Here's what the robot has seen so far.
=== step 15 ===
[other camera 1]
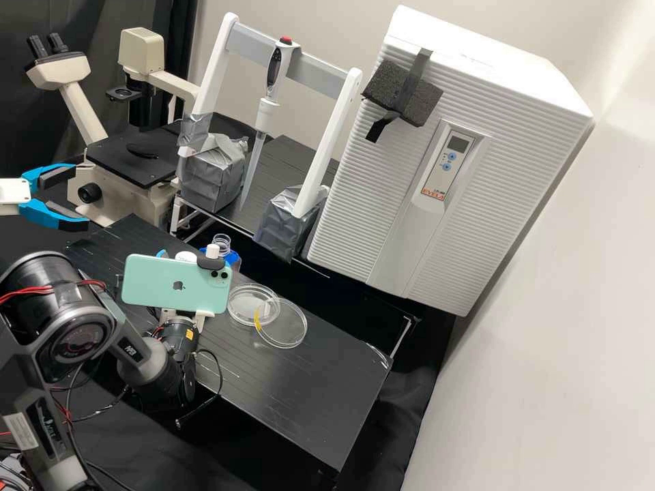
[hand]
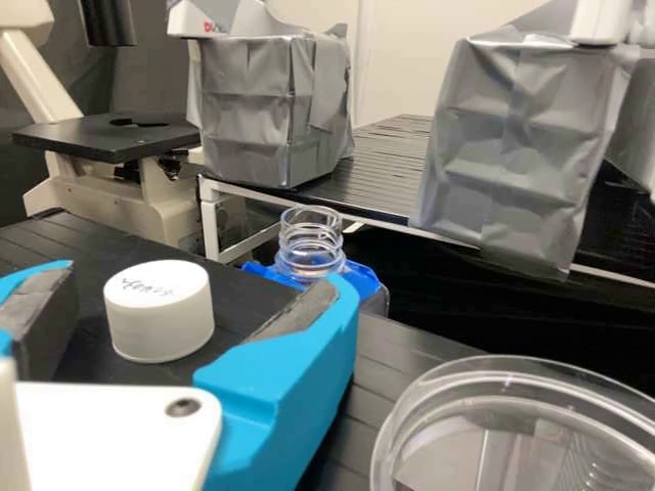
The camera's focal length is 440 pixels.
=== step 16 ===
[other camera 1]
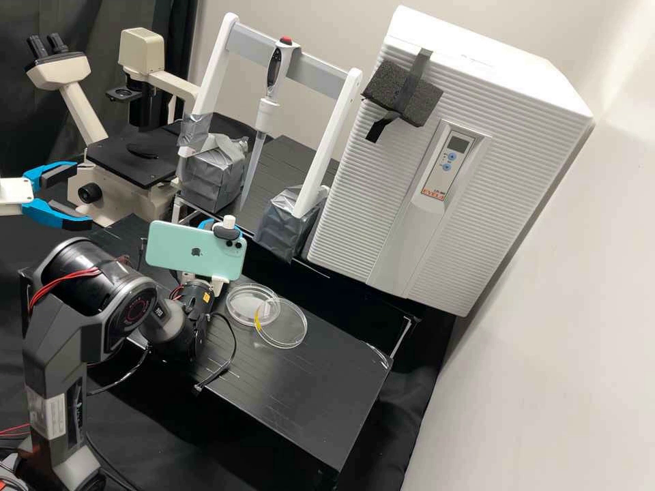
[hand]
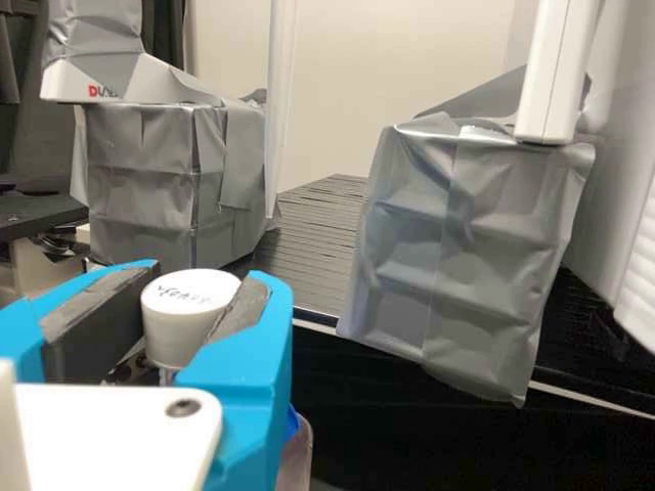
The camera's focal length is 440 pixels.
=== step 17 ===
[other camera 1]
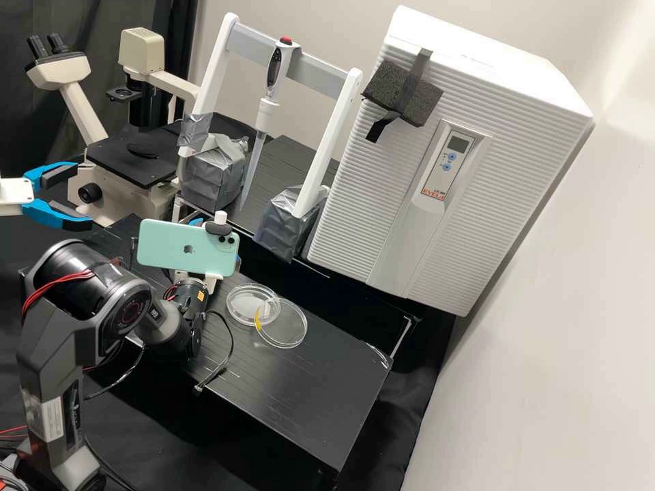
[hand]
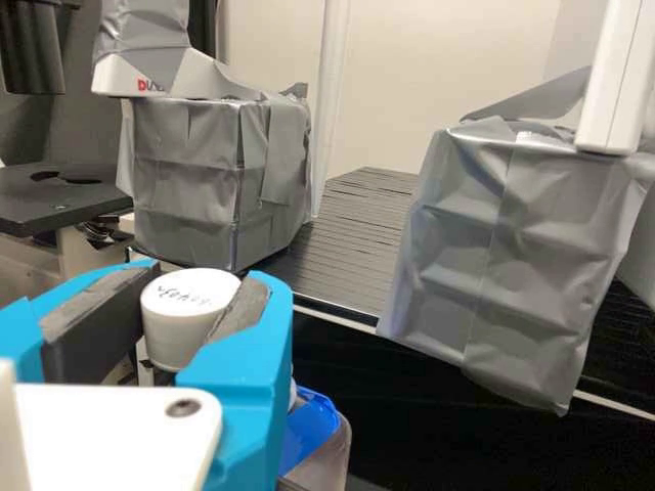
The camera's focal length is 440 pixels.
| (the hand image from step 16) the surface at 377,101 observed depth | 97.9 cm |
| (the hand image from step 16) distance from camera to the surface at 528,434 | 41.6 cm |
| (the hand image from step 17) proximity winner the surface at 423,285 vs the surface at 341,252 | the surface at 423,285 |
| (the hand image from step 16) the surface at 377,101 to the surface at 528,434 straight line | 75.1 cm |
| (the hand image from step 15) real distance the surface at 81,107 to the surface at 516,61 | 87.1 cm |
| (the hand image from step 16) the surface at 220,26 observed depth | 107.7 cm |
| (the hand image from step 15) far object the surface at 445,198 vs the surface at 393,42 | the surface at 393,42 |
